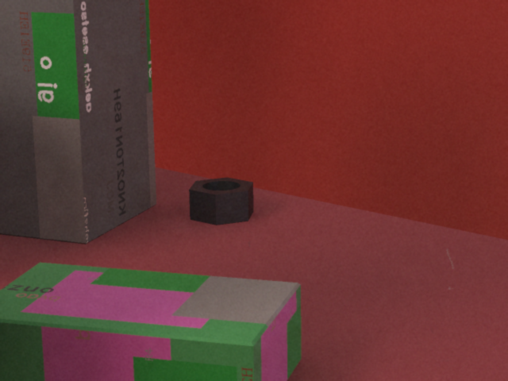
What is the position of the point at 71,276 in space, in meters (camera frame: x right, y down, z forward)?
(-0.057, 0.027, 0.398)

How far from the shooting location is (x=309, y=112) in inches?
35.28

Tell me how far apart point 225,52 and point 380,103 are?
14.2 centimetres

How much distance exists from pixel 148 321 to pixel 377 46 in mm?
517

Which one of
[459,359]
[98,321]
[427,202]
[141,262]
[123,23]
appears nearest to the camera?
[98,321]

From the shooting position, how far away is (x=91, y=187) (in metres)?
0.52

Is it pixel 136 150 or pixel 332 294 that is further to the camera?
pixel 136 150

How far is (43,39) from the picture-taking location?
500mm

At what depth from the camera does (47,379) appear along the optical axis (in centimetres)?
36.3

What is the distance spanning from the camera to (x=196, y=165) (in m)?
0.98

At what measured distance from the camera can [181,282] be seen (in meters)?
0.39

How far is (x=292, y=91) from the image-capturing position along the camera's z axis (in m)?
0.90

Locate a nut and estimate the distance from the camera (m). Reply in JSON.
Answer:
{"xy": [221, 201], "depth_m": 0.538}

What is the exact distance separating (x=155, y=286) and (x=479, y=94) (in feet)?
1.50

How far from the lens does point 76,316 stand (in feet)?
1.19

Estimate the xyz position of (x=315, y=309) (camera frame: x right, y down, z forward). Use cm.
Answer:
(2.1, 4.1, 43.9)

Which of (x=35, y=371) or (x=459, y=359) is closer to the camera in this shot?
(x=35, y=371)

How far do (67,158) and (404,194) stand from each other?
0.39 metres
